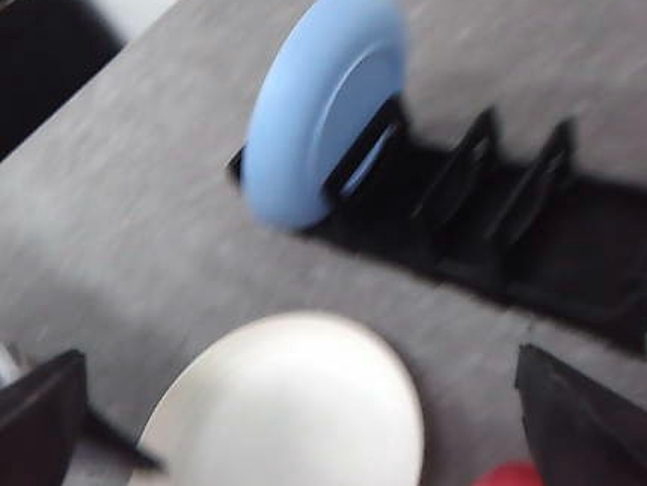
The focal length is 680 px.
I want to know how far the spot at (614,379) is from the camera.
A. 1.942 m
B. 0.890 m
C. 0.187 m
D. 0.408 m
D.

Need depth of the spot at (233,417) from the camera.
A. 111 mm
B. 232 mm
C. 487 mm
C.

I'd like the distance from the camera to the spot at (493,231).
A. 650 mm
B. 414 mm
B.

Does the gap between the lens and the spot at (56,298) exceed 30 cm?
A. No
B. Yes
B.

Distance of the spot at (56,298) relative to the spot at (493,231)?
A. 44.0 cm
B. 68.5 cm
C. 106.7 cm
A.

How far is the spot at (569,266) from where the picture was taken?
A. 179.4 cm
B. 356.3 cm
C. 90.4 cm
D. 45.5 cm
D.

